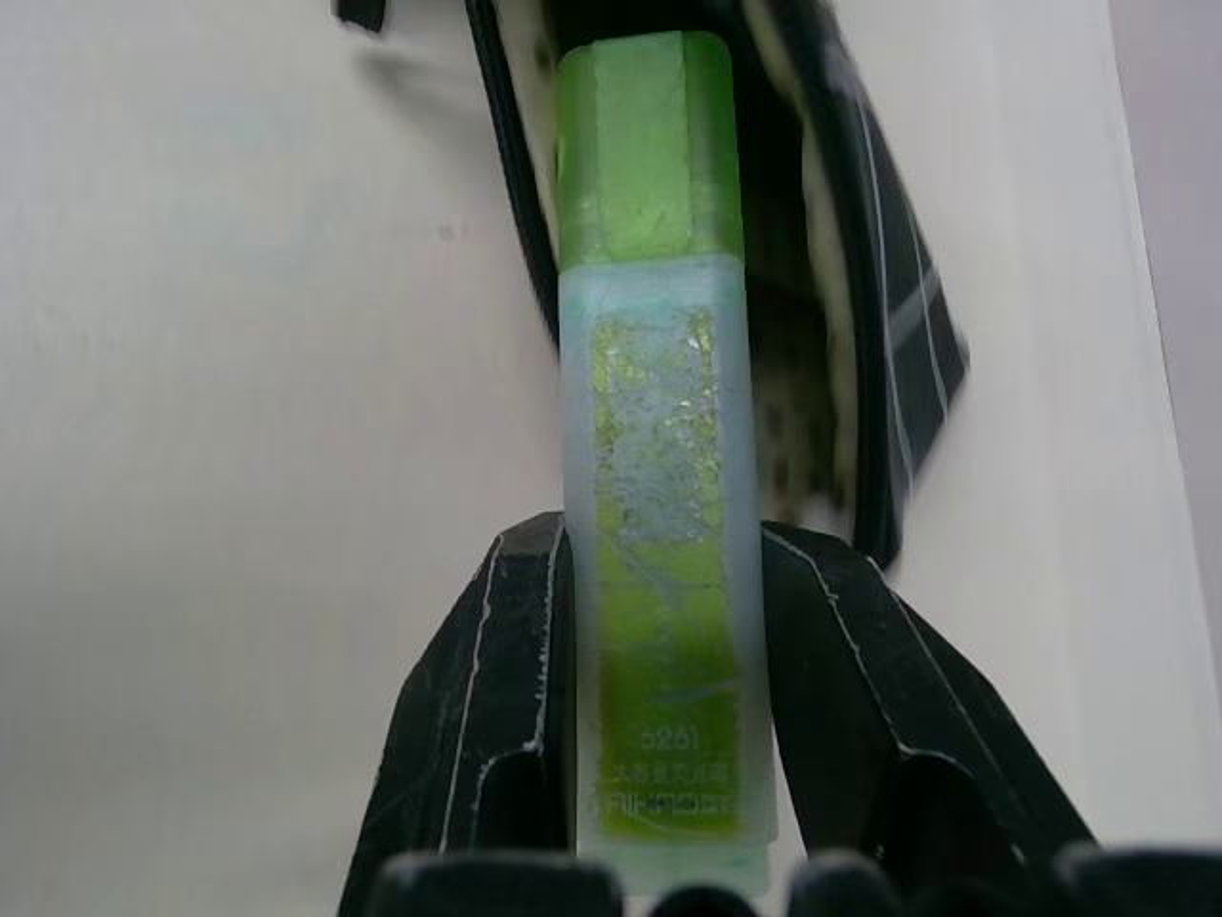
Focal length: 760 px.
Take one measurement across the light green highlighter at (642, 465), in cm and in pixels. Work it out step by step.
Physical span ≈ 2.3 cm
Edges: (566, 468), (753, 461)
Apparent span = √((753 - 566)² + (468 - 461)²) = 187 px
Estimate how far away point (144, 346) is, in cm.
14.6
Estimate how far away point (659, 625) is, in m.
0.087
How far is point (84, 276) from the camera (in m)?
0.144
